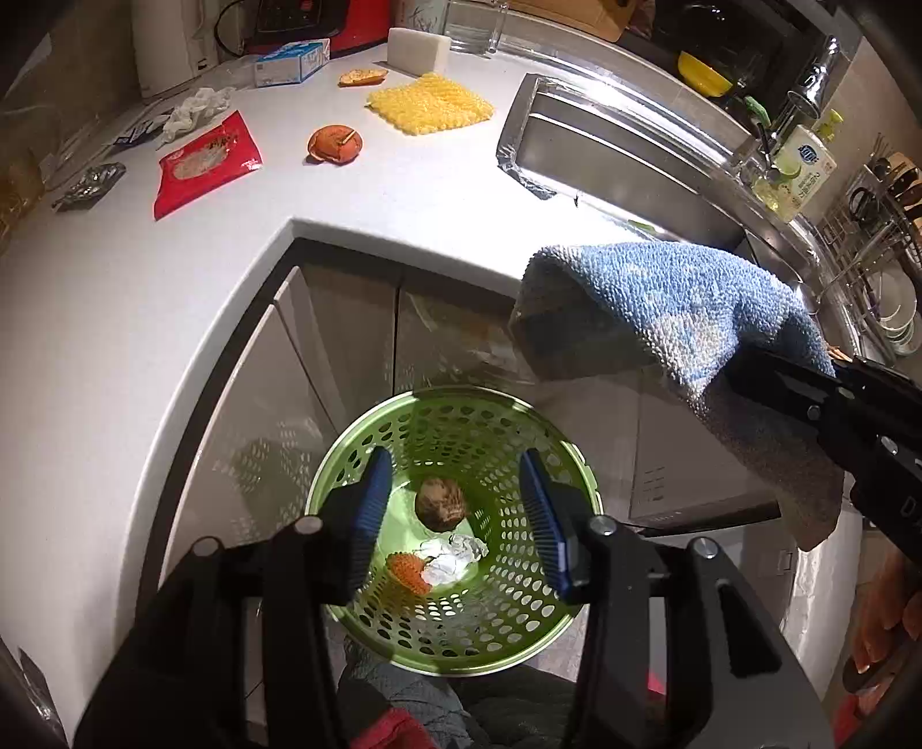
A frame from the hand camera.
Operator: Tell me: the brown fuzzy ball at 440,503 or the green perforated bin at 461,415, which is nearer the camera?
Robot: The green perforated bin
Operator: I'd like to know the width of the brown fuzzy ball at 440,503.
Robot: 3.1 inches
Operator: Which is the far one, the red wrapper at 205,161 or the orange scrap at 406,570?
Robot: The orange scrap
